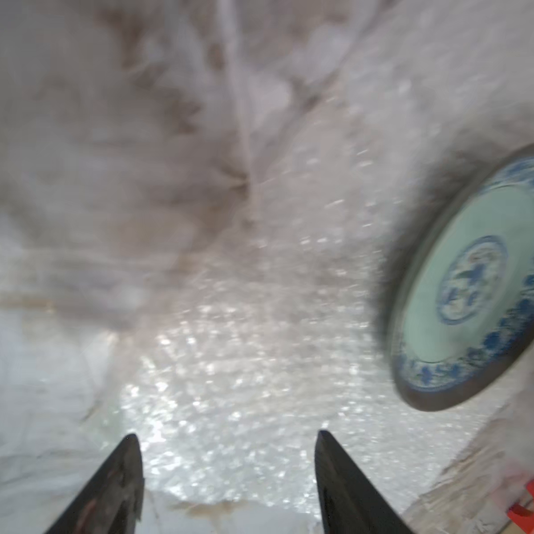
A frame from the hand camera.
The gripper needs to line up with the plate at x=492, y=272; what side-to-side move does that take in inches? Count right as positive.

6.6

How far does the TCP still need to travel forward to reach the level of the plate in inches?

4.2

